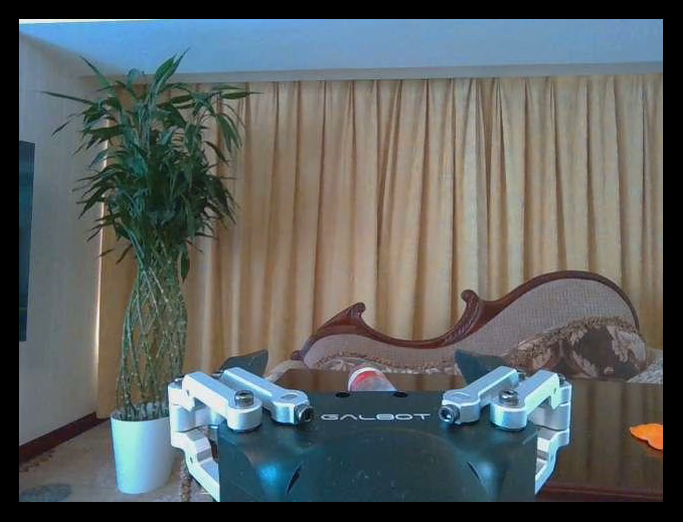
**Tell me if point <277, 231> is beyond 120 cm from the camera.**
yes

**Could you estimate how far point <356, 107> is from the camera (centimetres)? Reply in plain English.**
Its depth is about 264 cm.

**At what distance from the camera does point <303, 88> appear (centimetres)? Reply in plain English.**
About 268 cm from the camera.

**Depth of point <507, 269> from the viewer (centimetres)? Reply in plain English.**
I'd estimate 253 cm.

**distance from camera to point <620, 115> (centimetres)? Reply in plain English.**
252 cm.

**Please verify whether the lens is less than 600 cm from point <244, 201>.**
yes

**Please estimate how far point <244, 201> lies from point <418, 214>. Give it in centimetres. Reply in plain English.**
The distance is about 116 cm.

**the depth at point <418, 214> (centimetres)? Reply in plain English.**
The depth is 257 cm.

